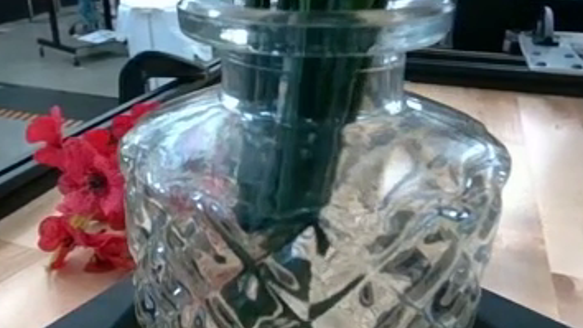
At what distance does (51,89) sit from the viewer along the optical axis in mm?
3375

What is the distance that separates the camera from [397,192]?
0.064 meters

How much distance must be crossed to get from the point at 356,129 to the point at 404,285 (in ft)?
0.066

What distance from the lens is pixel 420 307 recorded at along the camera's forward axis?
0.069 metres

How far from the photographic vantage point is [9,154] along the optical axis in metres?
2.438

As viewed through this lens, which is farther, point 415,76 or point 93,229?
point 415,76

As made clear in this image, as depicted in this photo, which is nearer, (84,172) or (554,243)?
(84,172)

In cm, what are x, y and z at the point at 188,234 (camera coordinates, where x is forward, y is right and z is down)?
(6.3, -1.3, 0.9)

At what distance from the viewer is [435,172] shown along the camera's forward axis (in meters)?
0.066

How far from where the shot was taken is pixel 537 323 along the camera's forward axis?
0.082 meters

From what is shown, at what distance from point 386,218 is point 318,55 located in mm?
20

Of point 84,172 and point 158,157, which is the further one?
point 84,172

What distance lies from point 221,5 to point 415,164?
30 millimetres

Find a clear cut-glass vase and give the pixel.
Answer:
[313, 231]

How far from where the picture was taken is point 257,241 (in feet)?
0.200

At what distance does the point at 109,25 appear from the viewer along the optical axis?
4.223 m

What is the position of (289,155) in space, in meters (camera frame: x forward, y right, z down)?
(0.062, 0.000, -0.001)
